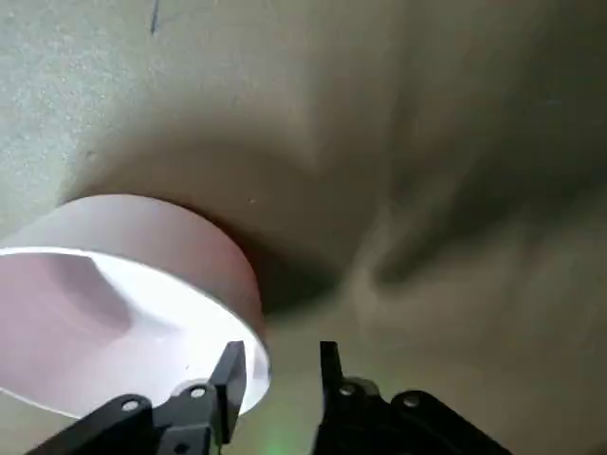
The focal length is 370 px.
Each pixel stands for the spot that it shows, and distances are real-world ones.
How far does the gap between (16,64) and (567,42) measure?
6.46 inches

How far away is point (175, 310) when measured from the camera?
190 millimetres

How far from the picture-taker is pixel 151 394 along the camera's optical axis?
0.598 feet

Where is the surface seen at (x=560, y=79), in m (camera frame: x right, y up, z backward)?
(0.077, 0.045, -0.110)

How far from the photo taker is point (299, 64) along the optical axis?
0.110m

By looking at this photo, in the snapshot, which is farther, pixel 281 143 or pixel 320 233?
pixel 320 233

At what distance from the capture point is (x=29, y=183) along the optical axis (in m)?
0.142

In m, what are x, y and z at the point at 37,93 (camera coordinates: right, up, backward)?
(-0.087, 0.044, -0.119)

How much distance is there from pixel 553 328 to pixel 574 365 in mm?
43

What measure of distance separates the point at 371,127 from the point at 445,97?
2.4 cm

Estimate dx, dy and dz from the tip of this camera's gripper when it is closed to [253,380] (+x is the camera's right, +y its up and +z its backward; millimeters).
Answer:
(-12, -6, 8)

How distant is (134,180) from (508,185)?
0.460 ft

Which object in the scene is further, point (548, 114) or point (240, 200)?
point (240, 200)

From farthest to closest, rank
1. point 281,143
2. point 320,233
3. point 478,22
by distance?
point 320,233
point 281,143
point 478,22

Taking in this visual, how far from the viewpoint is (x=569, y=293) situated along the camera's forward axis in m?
0.170

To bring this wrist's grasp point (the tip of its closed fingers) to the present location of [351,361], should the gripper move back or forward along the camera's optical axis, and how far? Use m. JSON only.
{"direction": "forward", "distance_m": 0.061}

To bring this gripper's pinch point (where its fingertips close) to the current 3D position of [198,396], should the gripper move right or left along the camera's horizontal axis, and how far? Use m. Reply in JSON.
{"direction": "left", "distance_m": 0.022}

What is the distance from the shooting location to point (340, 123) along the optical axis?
12.1 centimetres

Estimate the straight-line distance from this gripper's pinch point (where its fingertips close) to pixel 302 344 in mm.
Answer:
53

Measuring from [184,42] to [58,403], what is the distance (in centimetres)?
16.7

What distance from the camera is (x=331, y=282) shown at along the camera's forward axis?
17.3cm

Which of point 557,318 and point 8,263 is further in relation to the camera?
point 557,318

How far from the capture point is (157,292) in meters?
0.182

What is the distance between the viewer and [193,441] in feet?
0.260

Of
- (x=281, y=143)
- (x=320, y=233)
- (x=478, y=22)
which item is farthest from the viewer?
(x=320, y=233)

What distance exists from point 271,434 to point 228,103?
10.58 inches

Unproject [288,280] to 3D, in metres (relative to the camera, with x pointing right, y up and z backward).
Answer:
(-0.007, -0.024, -0.172)
